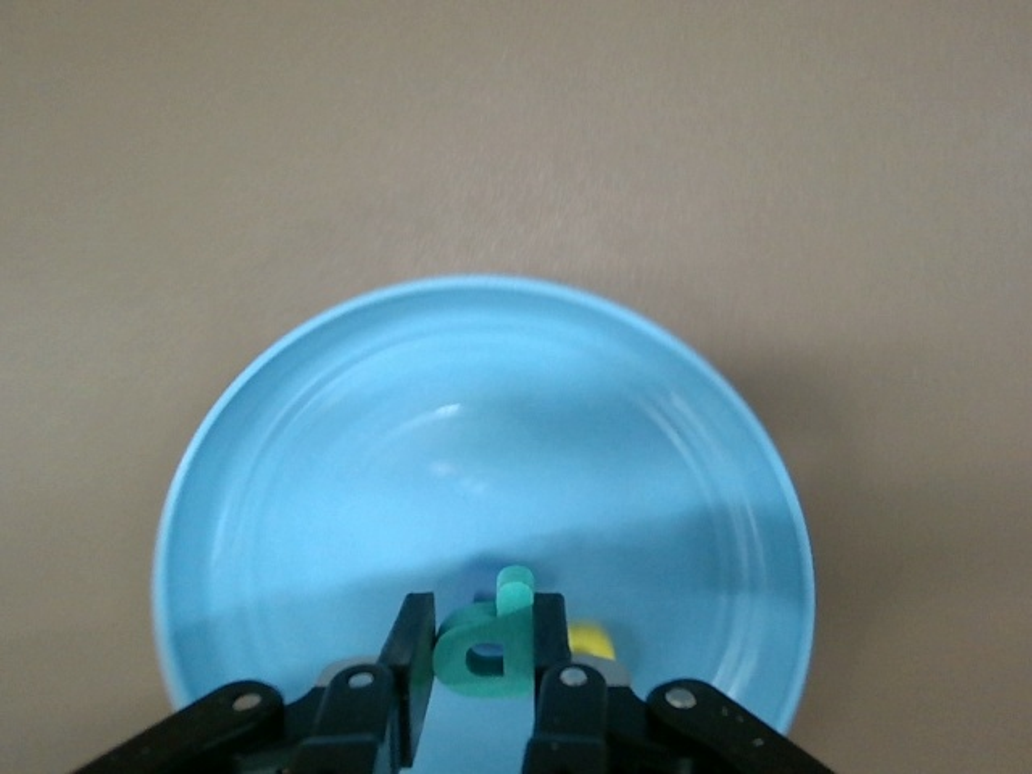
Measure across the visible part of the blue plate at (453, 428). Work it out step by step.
Physical span ≈ 18.1 cm
Edge pixels: (174, 483), (799, 510)
Span in the image = √((799 - 174)² + (510 - 483)²) = 626 px
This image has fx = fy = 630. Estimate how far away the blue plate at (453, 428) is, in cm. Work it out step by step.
Distance from the camera = focal length × physical span / span in the image = 630 × 18.1 / 626 = 18.2 cm
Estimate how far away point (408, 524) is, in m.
0.20
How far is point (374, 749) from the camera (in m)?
0.09
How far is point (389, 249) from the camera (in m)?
0.20
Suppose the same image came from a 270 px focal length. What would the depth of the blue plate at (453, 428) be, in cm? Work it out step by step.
Distance from the camera = focal length × physical span / span in the image = 270 × 18.1 / 626 = 7.8 cm
